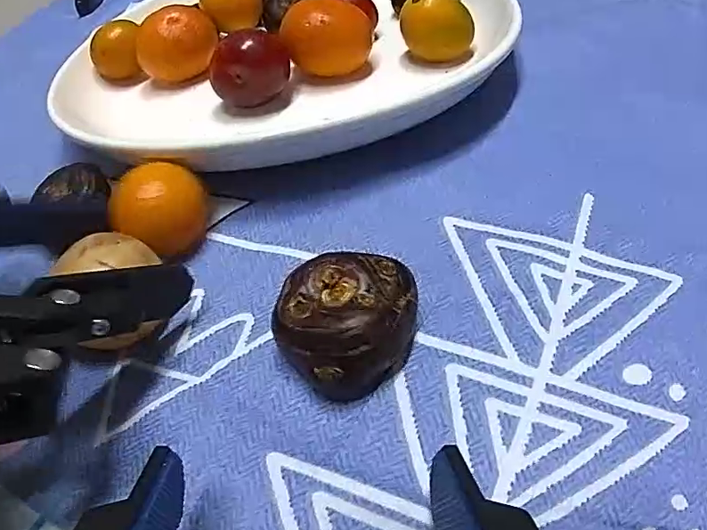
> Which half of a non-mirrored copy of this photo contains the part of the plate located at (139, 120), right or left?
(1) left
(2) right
(1) left
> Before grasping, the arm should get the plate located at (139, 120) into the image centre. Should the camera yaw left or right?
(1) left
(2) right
(1) left
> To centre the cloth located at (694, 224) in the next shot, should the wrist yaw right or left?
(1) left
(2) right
(2) right
